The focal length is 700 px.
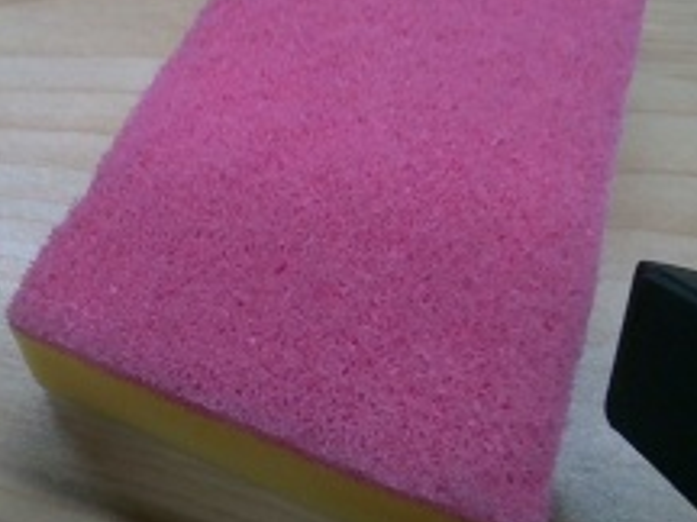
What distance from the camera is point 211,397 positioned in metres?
0.081

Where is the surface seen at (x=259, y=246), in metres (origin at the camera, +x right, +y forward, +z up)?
(-0.012, 0.092, 0.002)

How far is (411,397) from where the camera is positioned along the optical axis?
0.086 meters

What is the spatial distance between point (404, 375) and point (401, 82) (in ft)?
0.156

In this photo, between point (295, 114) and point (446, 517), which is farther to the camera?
point (295, 114)

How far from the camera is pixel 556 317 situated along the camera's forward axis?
0.091m

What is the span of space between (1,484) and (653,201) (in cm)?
12.6

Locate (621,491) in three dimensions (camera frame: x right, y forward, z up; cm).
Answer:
(4.0, 11.5, -3.5)

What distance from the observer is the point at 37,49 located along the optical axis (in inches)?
5.66

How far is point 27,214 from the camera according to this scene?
12.4 centimetres

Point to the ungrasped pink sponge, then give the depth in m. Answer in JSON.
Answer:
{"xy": [372, 194], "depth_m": 0.099}

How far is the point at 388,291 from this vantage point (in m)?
0.092

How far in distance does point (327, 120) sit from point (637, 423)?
0.185ft

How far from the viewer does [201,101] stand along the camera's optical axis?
0.337ft

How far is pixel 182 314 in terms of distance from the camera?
0.281ft

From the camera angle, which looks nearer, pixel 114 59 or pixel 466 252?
pixel 466 252

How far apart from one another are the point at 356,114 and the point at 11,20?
3.65 inches

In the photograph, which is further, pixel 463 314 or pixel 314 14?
pixel 314 14
